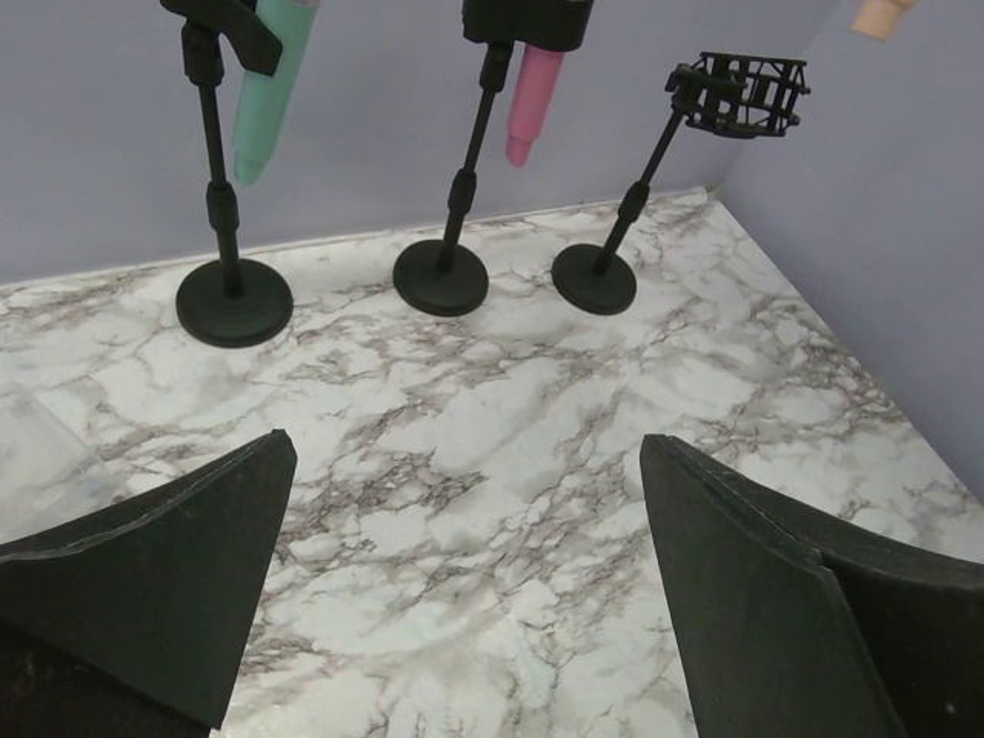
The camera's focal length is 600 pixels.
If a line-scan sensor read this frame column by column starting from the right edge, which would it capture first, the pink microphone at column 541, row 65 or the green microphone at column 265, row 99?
the pink microphone
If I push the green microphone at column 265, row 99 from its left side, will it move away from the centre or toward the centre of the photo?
toward the centre
